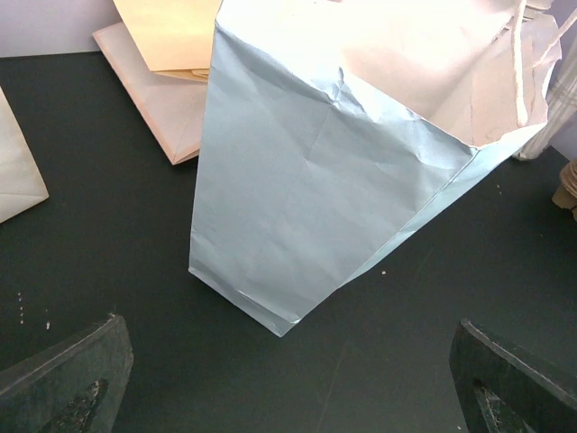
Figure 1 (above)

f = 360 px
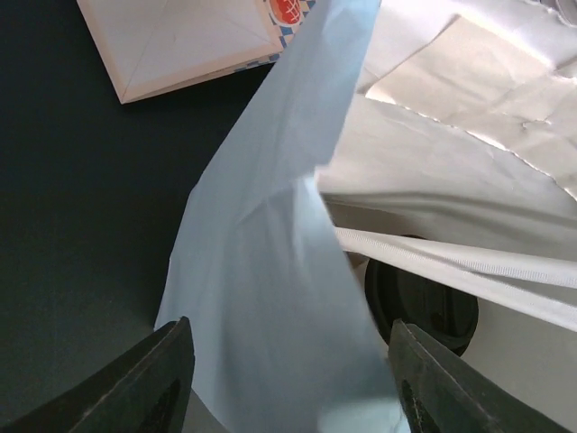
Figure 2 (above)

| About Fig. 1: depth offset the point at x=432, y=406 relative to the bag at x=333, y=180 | 164 millimetres |
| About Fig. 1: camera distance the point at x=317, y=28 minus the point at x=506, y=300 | -133 millimetres |
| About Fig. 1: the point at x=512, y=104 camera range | 187 millimetres |
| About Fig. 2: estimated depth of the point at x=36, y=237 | 253 millimetres |
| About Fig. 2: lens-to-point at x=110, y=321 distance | 264 millimetres |
